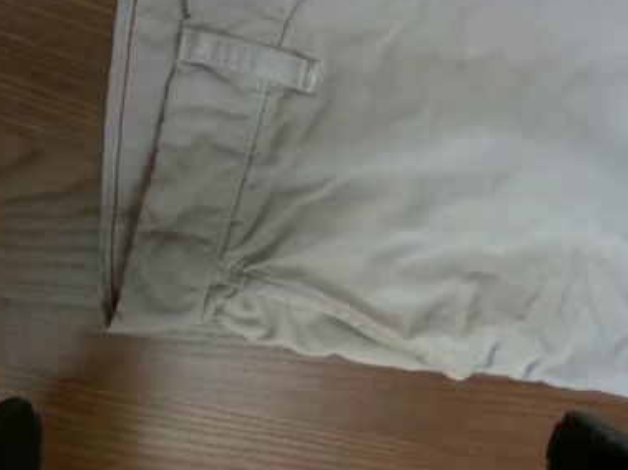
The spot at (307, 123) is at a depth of 23.2 cm.
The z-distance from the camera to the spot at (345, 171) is 24.2 cm.
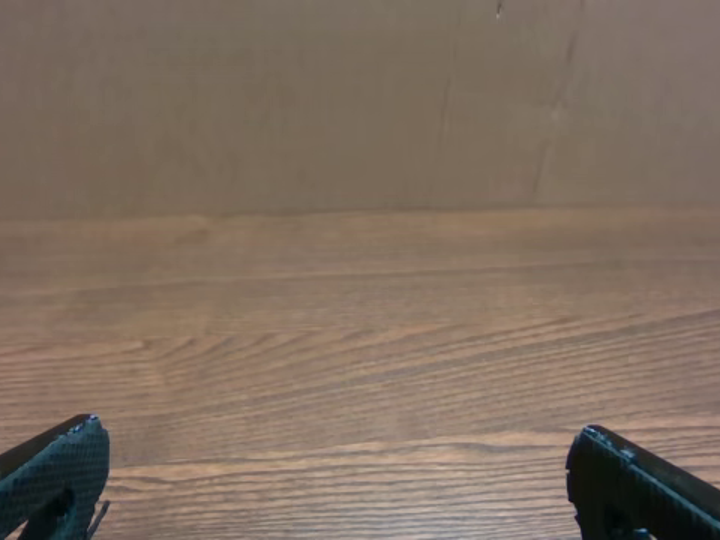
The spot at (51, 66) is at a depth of 48.2 cm.
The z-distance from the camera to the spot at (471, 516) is 26.5 cm.
